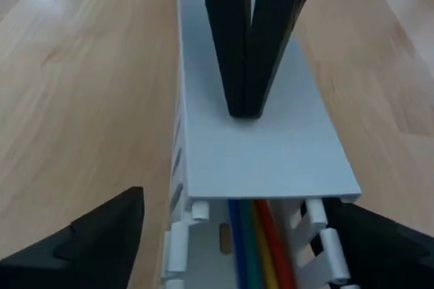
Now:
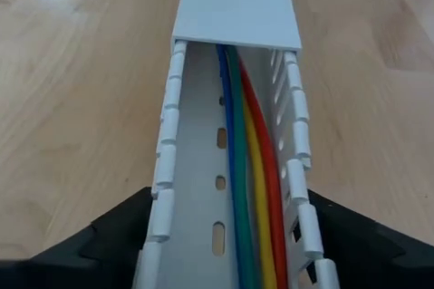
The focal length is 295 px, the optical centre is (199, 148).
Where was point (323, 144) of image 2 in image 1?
hidden
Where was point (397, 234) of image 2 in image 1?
on the gripper
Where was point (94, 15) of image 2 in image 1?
[70, 65]
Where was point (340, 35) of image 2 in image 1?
[347, 90]
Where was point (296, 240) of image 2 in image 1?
on the gripper
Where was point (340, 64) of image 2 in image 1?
[349, 128]
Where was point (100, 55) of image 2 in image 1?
[74, 119]
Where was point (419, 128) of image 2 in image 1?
out of view
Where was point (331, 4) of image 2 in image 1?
[335, 49]
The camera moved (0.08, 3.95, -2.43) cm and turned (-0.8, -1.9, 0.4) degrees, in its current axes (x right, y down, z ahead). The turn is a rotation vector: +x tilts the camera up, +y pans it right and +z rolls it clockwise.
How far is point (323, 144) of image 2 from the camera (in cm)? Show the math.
Same point in image 1: hidden, so can't triangulate
Depth by eye ~ 14.9 cm
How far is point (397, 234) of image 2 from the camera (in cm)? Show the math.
Same point in image 1: it moves with the camera, so can't triangulate
Depth by eye ~ 6.9 cm
